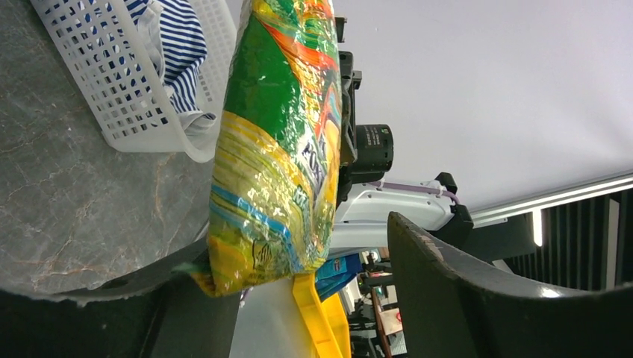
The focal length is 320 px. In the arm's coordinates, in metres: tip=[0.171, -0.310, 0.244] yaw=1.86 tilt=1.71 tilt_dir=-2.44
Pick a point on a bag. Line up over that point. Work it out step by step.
Bag: at (278, 151)
Going straight down, the gripper lands: left of the picture
Gap right in the picture ≈ -0.050 m, after correcting for the viewing angle (in raw pixels, the point is right of the landing spot)
Gap up in the picture ≈ -0.041 m
Picture right, in the arm's axes = (cos(yaw), sin(yaw)) = (cos(1.86), sin(1.86)) = (-0.285, 0.958)
Picture up, in the arm's axes = (-sin(yaw), cos(yaw)) = (-0.958, -0.285)
Move = gap right × picture right + gap up × picture up = -0.050 × (-0.285, 0.958) + (-0.041) × (-0.958, -0.285) = (0.054, -0.036) m
New position = tip + move = (0.171, -0.310) + (0.054, -0.036) = (0.225, -0.346) m
Length of the move = √(0.054² + (-0.036)²) = 0.065 m
Lined up before moving (within 0.02 m)? 0.065 ≥ 0.02, so no
